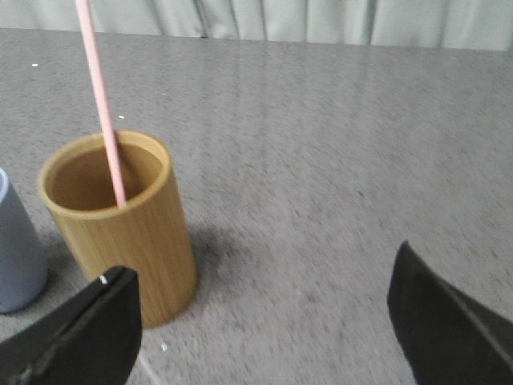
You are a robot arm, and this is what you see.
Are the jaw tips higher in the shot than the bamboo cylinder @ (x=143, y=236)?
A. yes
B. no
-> B
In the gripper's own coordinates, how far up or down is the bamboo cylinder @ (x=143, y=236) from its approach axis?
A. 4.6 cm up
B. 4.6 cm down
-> B
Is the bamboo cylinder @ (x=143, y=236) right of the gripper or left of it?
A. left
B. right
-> A
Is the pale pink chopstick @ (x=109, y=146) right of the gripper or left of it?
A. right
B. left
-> B
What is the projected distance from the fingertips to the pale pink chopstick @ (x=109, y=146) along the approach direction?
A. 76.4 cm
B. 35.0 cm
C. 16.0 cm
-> C
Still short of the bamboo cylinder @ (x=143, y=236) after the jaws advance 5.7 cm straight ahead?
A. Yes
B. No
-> A
